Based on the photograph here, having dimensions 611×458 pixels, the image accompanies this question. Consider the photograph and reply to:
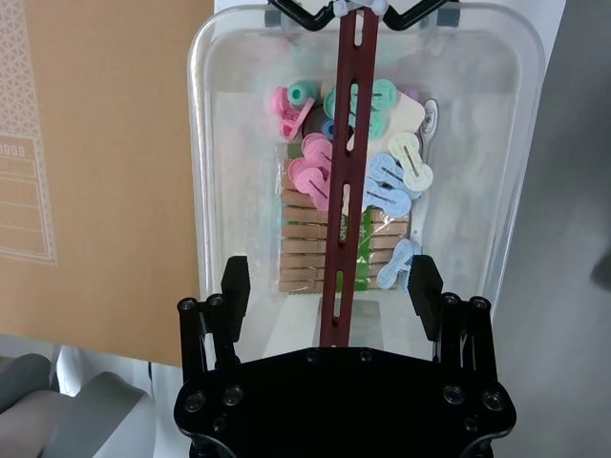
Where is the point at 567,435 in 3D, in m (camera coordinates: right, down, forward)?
(0.744, 0.581, 1.047)

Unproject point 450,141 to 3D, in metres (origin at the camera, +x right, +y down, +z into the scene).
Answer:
(0.135, -0.081, 0.344)

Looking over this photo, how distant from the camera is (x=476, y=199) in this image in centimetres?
36.3

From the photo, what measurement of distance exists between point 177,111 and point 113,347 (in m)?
0.351

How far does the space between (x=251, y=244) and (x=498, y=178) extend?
255 mm

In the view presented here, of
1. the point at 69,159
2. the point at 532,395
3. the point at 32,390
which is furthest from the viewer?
the point at 532,395

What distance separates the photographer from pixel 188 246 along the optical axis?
0.470 metres

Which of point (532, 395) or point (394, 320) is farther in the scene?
point (532, 395)

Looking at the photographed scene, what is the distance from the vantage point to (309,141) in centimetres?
33.9

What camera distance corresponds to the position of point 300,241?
365 mm

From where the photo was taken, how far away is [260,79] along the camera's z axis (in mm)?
346

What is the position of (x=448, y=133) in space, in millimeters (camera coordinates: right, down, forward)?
(132, -88, 341)

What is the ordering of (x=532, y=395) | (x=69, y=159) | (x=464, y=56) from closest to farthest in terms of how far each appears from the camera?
(x=464, y=56) → (x=69, y=159) → (x=532, y=395)

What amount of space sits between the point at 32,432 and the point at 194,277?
336mm

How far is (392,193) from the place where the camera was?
13.39 inches

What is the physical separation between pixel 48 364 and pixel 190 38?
23.41 inches

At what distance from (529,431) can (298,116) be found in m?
1.187

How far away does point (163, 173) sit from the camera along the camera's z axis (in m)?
0.444

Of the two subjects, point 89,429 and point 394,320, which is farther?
point 89,429

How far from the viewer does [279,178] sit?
37.2 centimetres

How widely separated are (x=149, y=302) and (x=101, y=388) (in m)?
0.190

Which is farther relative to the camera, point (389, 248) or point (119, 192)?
point (119, 192)

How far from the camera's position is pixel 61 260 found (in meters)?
0.503
